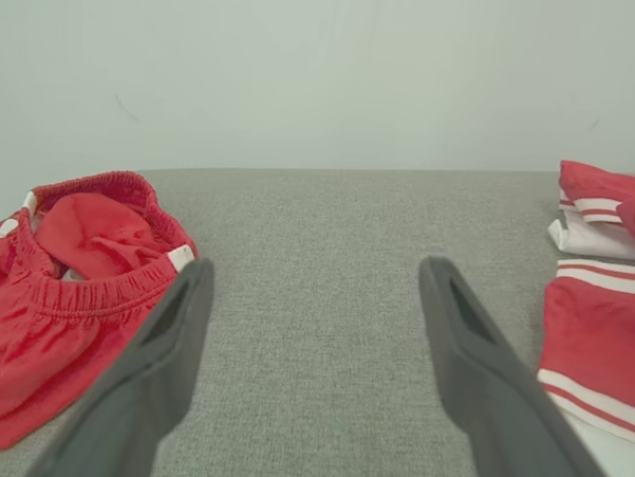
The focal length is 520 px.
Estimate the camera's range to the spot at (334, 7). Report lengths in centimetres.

The depth of the spot at (334, 7) is 58.0 cm.

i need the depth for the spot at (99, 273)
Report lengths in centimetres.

The spot at (99, 273) appears at a camera distance of 28.5 cm.

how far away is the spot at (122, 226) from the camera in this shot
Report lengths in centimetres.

The camera sees the spot at (122, 226) at a depth of 34.6 cm.

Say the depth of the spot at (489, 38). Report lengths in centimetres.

The spot at (489, 38) sits 58.4 cm from the camera.

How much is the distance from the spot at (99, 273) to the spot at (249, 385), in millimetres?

The real-world distance between the spot at (99, 273) and the spot at (249, 385) is approximately 111 mm.

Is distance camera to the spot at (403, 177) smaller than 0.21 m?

no

